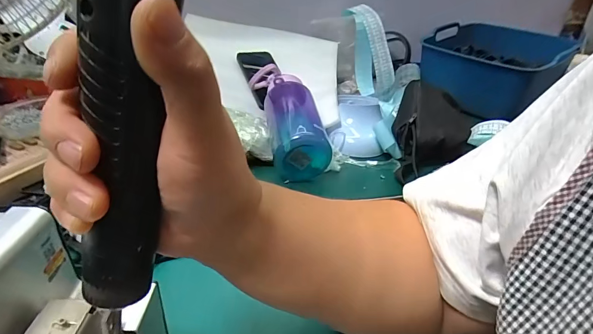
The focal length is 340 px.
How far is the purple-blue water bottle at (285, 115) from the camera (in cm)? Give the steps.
Edge pixels: (272, 64), (308, 180)
True size ≈ 20.0 cm
Apparent size = √((308 - 272)² + (180 - 64)²) = 121 px
Depth = focal length · true size / apparent size = 340 · 20.0 / 121 = 56.2 cm
